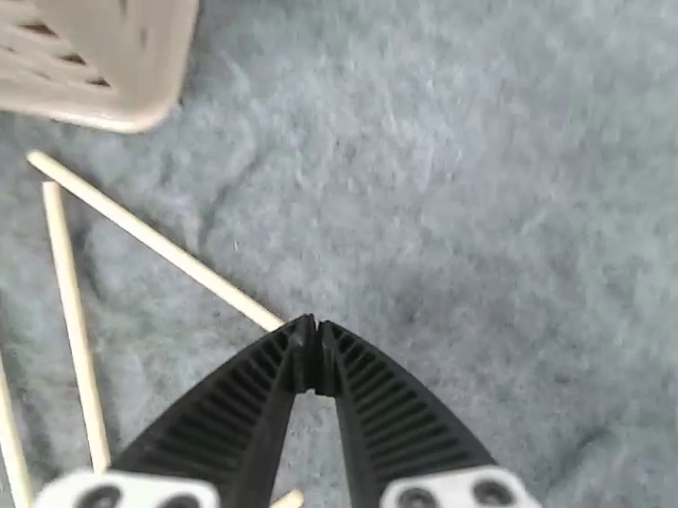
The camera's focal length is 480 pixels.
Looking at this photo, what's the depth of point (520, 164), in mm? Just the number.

187

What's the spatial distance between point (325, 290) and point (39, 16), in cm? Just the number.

12

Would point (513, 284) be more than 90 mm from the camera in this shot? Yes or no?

Yes

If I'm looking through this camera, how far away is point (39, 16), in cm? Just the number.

11

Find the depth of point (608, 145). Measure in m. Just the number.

0.19

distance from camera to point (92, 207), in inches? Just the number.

7

